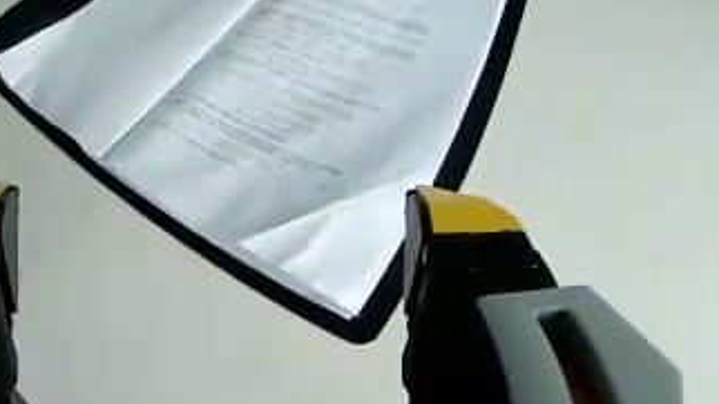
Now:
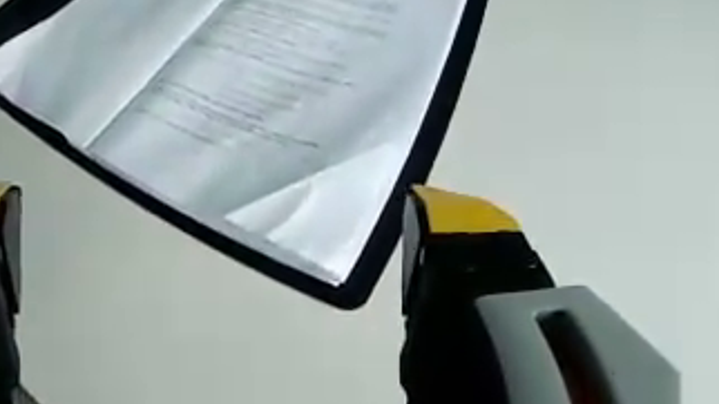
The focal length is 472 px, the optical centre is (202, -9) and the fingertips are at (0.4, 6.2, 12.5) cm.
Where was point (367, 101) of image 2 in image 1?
[392, 127]
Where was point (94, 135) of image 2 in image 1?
[109, 145]
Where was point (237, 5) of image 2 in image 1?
[262, 16]
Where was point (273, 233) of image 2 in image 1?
[288, 262]
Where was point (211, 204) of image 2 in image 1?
[225, 227]
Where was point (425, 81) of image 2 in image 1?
[453, 107]
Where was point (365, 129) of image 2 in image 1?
[389, 157]
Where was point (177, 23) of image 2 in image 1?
[200, 32]
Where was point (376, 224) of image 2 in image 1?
[394, 256]
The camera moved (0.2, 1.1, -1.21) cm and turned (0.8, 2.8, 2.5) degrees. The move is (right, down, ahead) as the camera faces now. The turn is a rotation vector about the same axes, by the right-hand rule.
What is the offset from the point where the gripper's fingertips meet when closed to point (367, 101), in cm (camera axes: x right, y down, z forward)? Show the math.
Match in image 1: (392, 127)
Lens distortion: too large to triangulate
Depth by eye ~ 26.2 cm
Right of the camera ~ 9.8 cm
Down from the camera ~ 6.5 cm
Offset = (right, down, depth) - fingertips = (9.8, 6.5, 26.2) - (0.4, 6.2, 12.5) = (9.4, 0.3, 13.7) cm
Is that point where the fingertips would close? no
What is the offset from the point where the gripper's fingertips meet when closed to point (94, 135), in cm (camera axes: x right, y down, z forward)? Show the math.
Match in image 1: (109, 145)
Lens distortion: small
Corrected for the turn = (109, 145) rotated by (-0.8, -2.8, -2.5) degrees = (91, 158)
Disparity in y = 158 - 135 = 23 px
Pixels from centre = 158 - (-9) = 167 px
Depth = (focal length * move down - pixels from centre * move ahead) / disparity = (472 * 1.1 - 167 * (-1.21)) / 23 = (519.2 - (-202.07)) / 23 = 721.27 / 23 = 31.4 cm
Right of the camera ~ -7.5 cm
Down from the camera ~ 10.0 cm
Offset = (right, down, depth) - fingertips = (-7.5, 10.0, 31.4) - (0.4, 6.2, 12.5) = (-7.9, 3.8, 18.9) cm
Is that point where the fingertips would close? no
